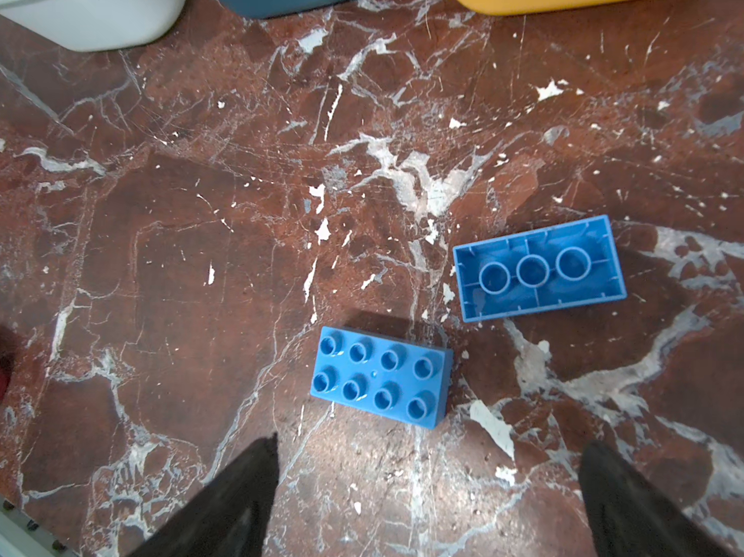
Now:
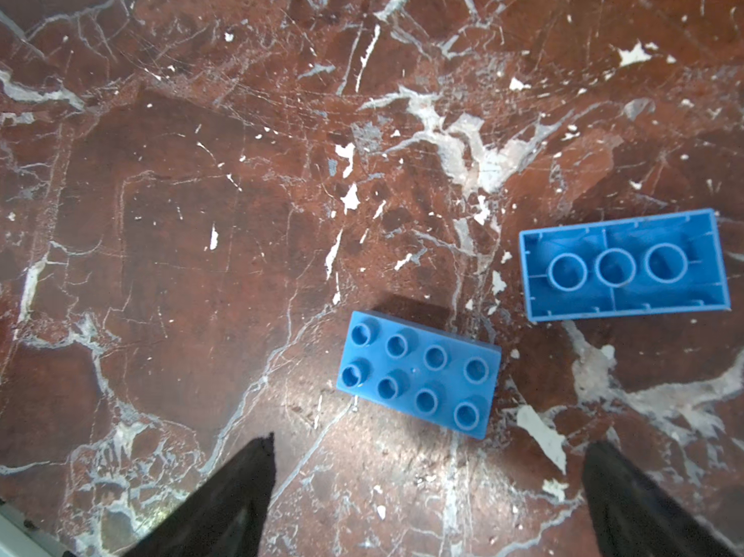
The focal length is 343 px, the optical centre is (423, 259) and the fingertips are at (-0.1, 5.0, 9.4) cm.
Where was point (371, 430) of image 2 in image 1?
[346, 433]
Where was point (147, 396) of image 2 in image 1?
[156, 418]
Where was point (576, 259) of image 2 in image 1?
[501, 267]
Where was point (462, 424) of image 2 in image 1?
[413, 416]
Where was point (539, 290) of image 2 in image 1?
[476, 295]
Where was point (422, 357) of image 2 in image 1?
[378, 361]
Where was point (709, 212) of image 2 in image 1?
[604, 217]
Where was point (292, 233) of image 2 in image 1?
[275, 265]
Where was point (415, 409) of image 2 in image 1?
[374, 407]
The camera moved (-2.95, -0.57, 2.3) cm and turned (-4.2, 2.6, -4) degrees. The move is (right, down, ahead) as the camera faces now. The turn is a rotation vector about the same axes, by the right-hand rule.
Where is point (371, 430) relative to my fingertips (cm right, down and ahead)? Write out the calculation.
In image 1: (346, 433)
Lens distortion: small
Corrected for the turn = (346, 433) rotated by (4.2, -2.6, 4) degrees = (321, 398)
Disparity in x = 321 - 371 = -50 px
Pixels from centre = 321 - 423 = -102 px
Depth = (focal length * move right - pixels from centre * move ahead) / disparity = (343 * (-2.95) - (-102) * 2.3) / (-50) = (-1011.85 - (-234.6)) / (-50) = -777.25 / (-50) = 15.5 cm
Right of the camera ~ -2.3 cm
Down from the camera ~ 7.2 cm
Offset = (right, down, depth) - fingertips = (-2.3, 7.2, 15.5) - (-0.1, 5.0, 9.4) = (-2.2, 2.2, 6.1) cm
If I closed now, would that point be between the fingertips? no
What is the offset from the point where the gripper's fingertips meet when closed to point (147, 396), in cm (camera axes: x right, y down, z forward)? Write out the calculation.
In image 1: (156, 418)
Lens distortion: small, but non-square pixels can throw off triangulation
Estimated depth ~ 18.9 cm
Right of the camera ~ -15.3 cm
Down from the camera ~ 7.1 cm
Offset = (right, down, depth) - fingertips = (-15.3, 7.1, 18.9) - (-0.1, 5.0, 9.4) = (-15.2, 2.1, 9.5) cm
If I closed now, would that point be between the fingertips? no
